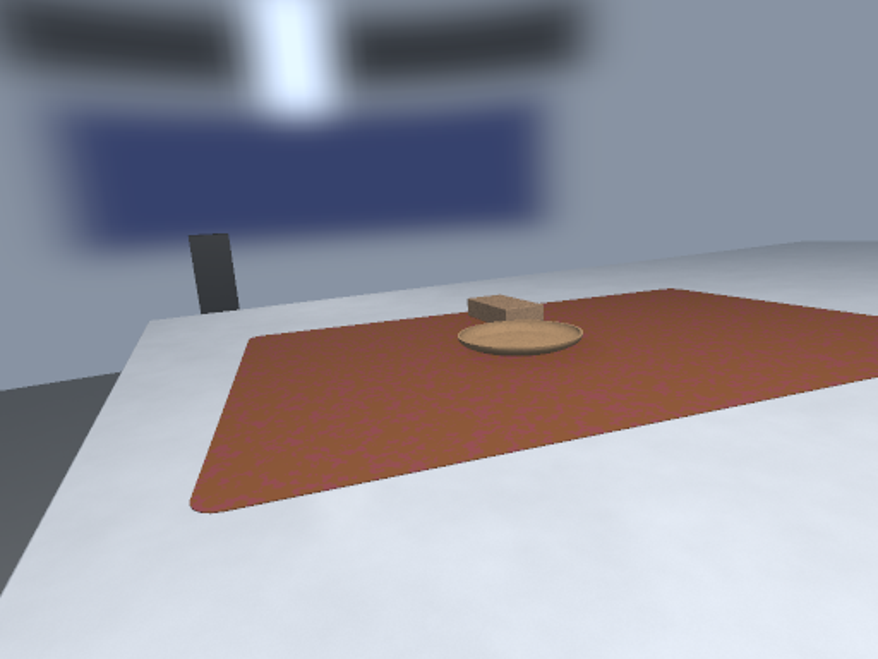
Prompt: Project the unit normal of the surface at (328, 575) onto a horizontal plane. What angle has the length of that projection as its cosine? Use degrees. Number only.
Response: 90

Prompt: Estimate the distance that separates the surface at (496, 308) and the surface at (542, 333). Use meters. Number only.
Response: 0.086

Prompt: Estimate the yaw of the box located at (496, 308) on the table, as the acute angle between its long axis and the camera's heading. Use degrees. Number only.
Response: 20

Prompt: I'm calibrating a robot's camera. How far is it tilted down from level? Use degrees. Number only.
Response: 12

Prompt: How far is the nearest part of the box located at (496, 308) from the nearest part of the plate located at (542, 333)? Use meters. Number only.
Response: 0.016

